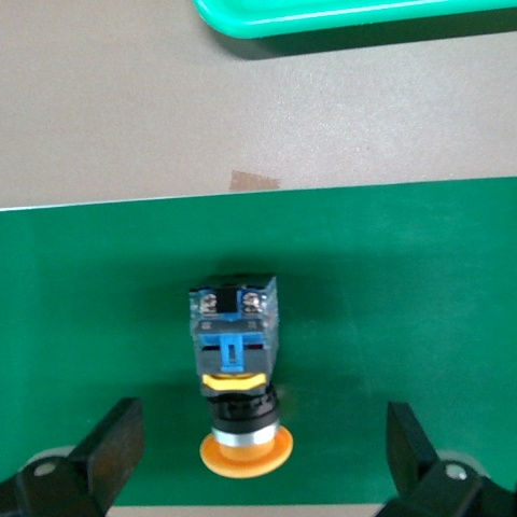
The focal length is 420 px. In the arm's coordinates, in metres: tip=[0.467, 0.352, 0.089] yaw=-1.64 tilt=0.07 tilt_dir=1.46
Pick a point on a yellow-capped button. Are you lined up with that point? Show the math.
Yellow-capped button: at (237, 366)
Where the gripper would land: (268, 412)
Offset right in the picture ≈ -0.011 m
Offset up in the picture ≈ 0.022 m
Picture right, in the arm's axes = (cos(yaw), sin(yaw)) = (cos(-1.64), sin(-1.64)) = (-0.069, -0.998)
Picture up, in the arm's axes = (-sin(yaw), cos(yaw)) = (0.998, -0.069)
Move = offset right · picture right + offset up · picture up = -0.011 · (-0.069, -0.998) + 0.022 · (0.998, -0.069) = (0.023, 0.009) m
Target = tip + move = (0.467, 0.352) + (0.023, 0.009) = (0.490, 0.361) m
Length of the move = √(0.023² + 0.009²) = 0.025 m
Lined up (within 0.02 m)? 0.025 ≥ 0.02, so no
